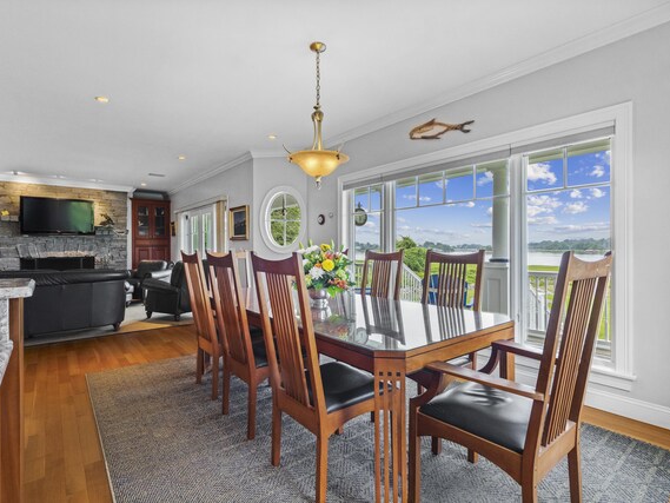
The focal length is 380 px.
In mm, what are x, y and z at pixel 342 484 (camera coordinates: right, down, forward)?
(33, 1087, 1753)

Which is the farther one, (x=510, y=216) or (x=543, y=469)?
(x=510, y=216)

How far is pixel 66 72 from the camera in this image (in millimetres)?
3073

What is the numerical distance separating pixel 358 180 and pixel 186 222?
5.57m

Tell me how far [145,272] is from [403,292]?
5.18 m

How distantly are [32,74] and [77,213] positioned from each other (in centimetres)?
592

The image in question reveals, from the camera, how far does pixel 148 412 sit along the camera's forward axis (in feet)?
8.29

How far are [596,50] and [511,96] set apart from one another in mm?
619

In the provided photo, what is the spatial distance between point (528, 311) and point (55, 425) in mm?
3525

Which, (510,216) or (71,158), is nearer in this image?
(510,216)

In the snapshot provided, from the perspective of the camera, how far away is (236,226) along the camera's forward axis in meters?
6.20

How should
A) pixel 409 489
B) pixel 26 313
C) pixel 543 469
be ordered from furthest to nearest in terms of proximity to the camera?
pixel 26 313 → pixel 409 489 → pixel 543 469

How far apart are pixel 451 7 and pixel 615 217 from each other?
1.75m

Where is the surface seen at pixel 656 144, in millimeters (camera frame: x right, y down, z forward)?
(2025, -675, 2396)

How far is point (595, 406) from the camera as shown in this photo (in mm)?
2661

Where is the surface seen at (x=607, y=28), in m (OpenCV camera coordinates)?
(1.81, -1.48, 2.52)

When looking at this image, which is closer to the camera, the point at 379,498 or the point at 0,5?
the point at 379,498

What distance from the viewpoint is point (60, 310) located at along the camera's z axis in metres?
4.23

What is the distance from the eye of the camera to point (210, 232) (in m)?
7.59

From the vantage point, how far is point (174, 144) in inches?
208

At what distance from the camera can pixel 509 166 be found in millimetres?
3214

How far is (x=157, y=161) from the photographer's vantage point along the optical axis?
6364 millimetres

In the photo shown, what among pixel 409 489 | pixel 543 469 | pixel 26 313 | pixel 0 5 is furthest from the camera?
pixel 26 313
